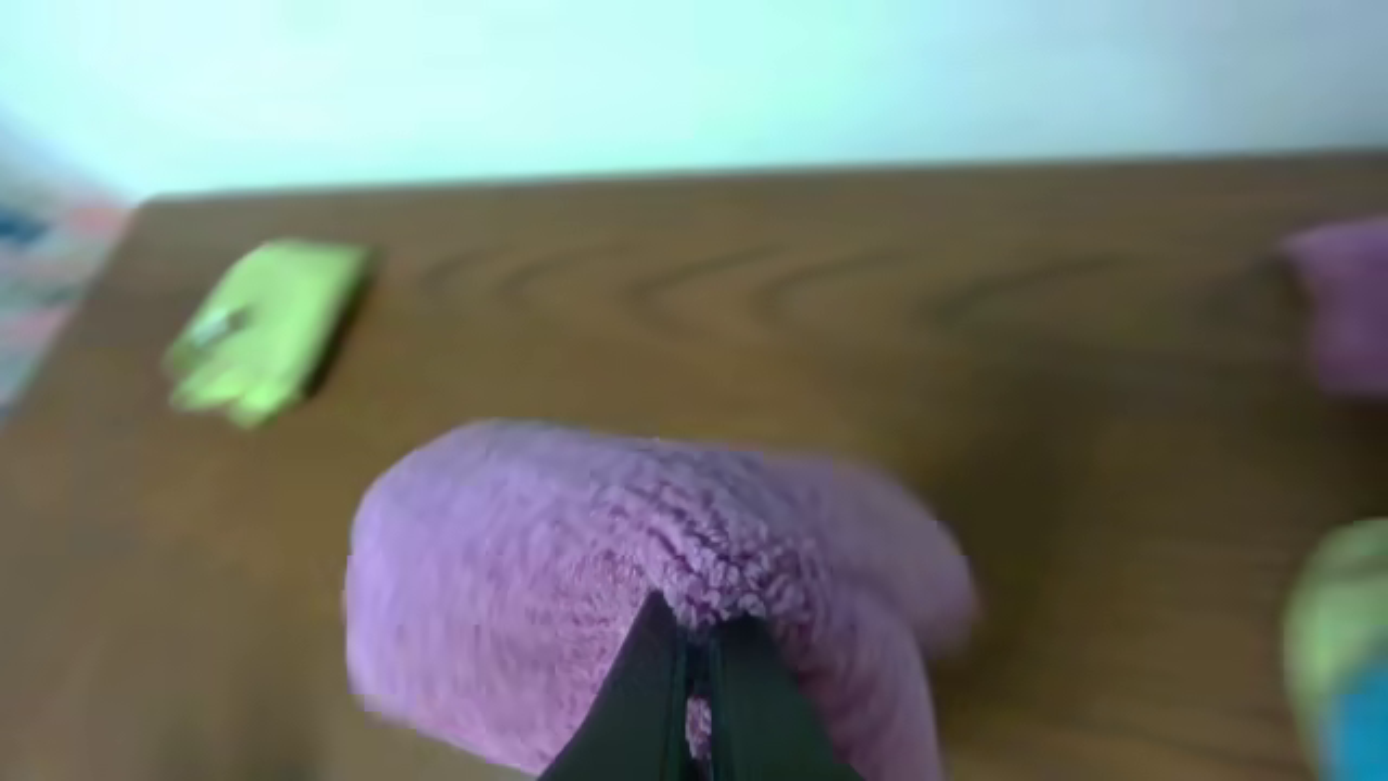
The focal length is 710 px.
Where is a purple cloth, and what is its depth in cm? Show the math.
Position in the image: (1337, 252)
Edge pixels: (1335, 224), (1335, 391)
Apparent span = 391 - 224 = 167 px
Actual span ≈ 7.6 cm
Depth = focal length × actual span / apparent span = 710 × 7.6 / 167 = 32.3 cm
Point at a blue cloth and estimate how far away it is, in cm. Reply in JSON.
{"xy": [1356, 723], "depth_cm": 24.6}
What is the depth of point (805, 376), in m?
0.415
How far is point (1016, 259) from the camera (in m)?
0.398
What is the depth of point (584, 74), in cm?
48.0
